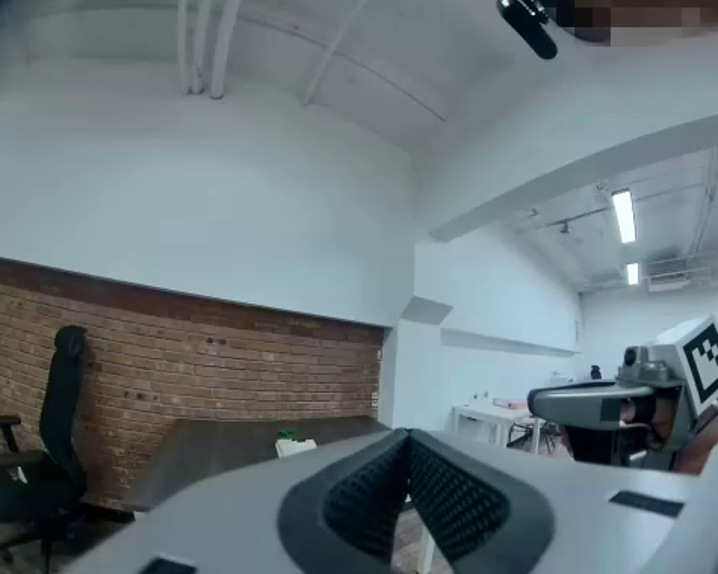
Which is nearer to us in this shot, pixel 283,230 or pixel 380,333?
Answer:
pixel 283,230
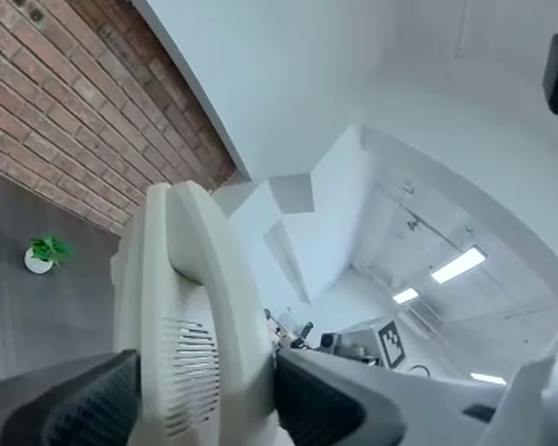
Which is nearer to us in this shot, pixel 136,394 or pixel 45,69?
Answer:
pixel 136,394
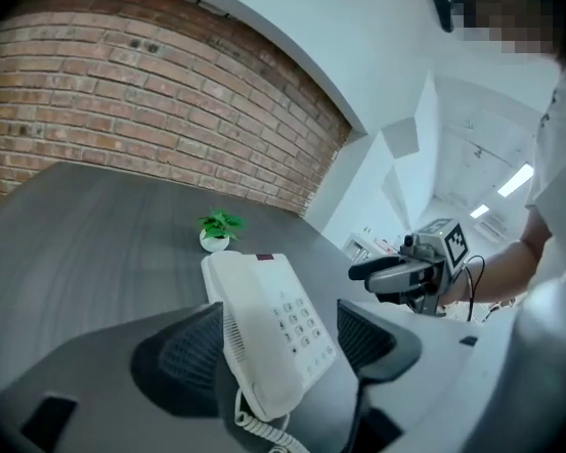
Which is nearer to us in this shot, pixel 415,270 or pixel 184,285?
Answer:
pixel 415,270
